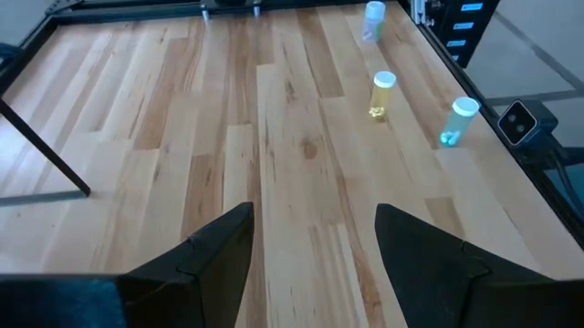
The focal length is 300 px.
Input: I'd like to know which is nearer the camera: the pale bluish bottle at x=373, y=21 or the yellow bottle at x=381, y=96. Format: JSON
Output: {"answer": "yellow bottle"}
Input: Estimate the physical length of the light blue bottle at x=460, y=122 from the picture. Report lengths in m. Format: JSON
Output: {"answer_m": 0.066}
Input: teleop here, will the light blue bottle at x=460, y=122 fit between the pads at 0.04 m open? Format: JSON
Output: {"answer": true}
